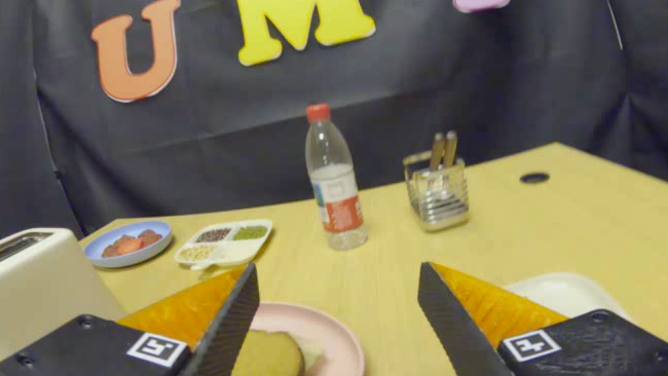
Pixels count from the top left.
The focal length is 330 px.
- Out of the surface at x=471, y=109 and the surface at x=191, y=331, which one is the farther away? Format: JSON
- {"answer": "surface at x=471, y=109"}
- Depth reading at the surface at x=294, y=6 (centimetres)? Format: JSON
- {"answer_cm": 71.5}
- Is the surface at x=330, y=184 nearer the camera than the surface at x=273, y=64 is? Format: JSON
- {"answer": true}
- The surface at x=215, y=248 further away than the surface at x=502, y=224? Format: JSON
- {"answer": true}
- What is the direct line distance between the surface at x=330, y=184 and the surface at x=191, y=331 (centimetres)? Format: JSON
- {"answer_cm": 35.8}
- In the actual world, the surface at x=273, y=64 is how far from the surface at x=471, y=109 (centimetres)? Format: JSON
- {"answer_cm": 52.7}
